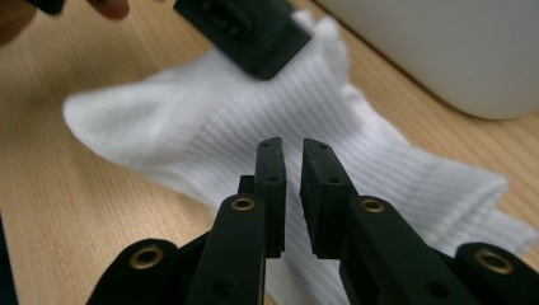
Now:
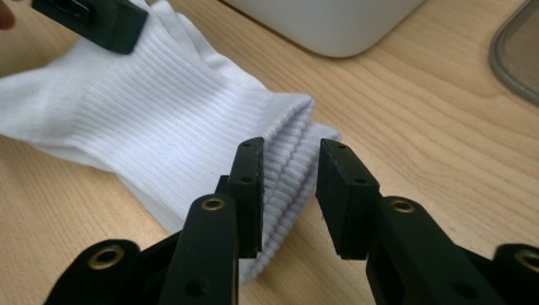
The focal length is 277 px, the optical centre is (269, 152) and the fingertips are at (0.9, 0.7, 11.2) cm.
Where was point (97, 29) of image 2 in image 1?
[247, 50]
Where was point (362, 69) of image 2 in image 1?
[508, 136]
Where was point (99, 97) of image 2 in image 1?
[221, 129]
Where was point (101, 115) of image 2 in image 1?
[217, 149]
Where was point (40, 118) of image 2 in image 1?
[148, 145]
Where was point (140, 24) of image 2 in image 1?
[297, 49]
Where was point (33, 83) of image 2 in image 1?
[152, 102]
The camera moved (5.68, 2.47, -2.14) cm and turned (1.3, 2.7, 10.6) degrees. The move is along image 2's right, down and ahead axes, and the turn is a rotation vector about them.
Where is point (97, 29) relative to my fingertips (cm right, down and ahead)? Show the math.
In image 1: (247, 50)
Lens distortion: small
Corrected for the turn = (247, 50) rotated by (-1.3, -2.7, -10.6) degrees = (216, 63)
Shift in x = 216 − 97 = 119 px
Pixels from centre = 216 − 269 = -53 px
Depth = (focal length × move right − pixels from centre × move ahead) ÷ shift = (277 × 5.68 − (-53) × (-2.14)) ÷ 119 = (1573.36 − 113.42) ÷ 119 = 1459.94 ÷ 119 = 12.3 cm
Right of the camera = (x − centre x) × depth ÷ focal length = (97 − 269) × 12.3 ÷ 277 = -7.6 cm
Down from the camera = (y − centre y) × depth ÷ focal length = (29 − 152) × 12.3 ÷ 277 = -5.5 cm
Offset = (right, down, depth) − fingertips = (-7.6, -5.5, 12.3) − (0.9, 0.7, 11.2) = (-8.5, -6.2, 1.1) cm
Between the fingers? no
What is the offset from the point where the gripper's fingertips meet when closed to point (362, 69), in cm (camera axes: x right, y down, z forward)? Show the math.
In image 1: (508, 136)
Lens distortion: small
Corrected for the turn = (508, 136) rotated by (-1.3, -2.7, -10.6) degrees = (479, 102)
Shift in x = 479 − 362 = 117 px
Pixels from centre = 479 − 269 = 210 px
Depth = (focal length × move right − pixels from centre × move ahead) ÷ shift = (277 × 5.68 − 210 × (-2.14)) ÷ 117 = (1573.36 − (-449.4)) ÷ 117 = 2022.76 ÷ 117 = 17.3 cm
Right of the camera = (x − centre x) × depth ÷ focal length = (362 − 269) × 17.3 ÷ 277 = 5.8 cm
Down from the camera = (y − centre y) × depth ÷ focal length = (69 − 152) × 17.3 ÷ 277 = -5.2 cm
Offset = (right, down, depth) − fingertips = (5.8, -5.2, 17.3) − (0.9, 0.7, 11.2) = (4.9, -5.9, 6.1) cm
Between the fingers? no
